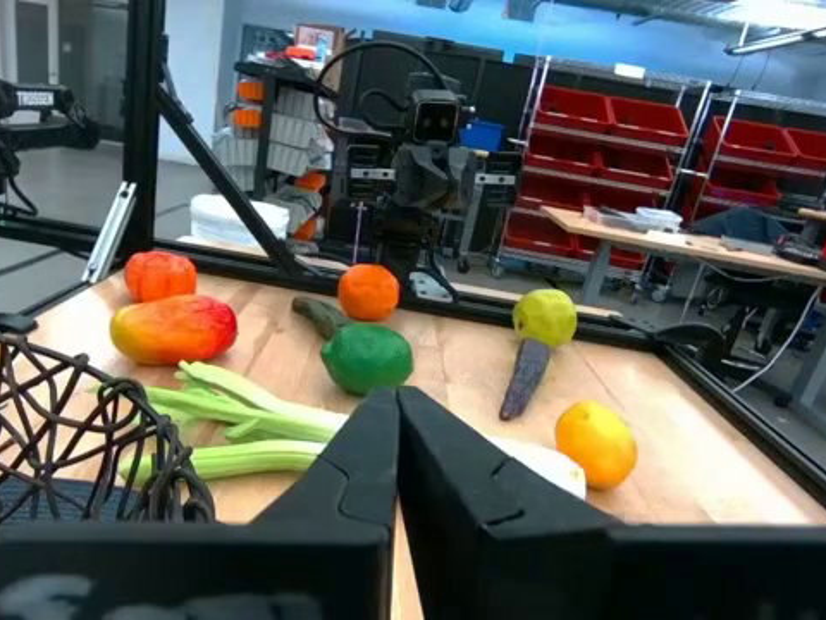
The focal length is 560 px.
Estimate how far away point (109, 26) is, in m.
5.29
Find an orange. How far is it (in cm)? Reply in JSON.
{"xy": [594, 436], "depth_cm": 40.2}
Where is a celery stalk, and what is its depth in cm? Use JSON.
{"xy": [276, 455], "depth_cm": 36.7}
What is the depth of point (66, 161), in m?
5.25
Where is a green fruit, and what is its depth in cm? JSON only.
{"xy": [367, 352], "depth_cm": 46.9}
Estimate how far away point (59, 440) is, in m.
0.37
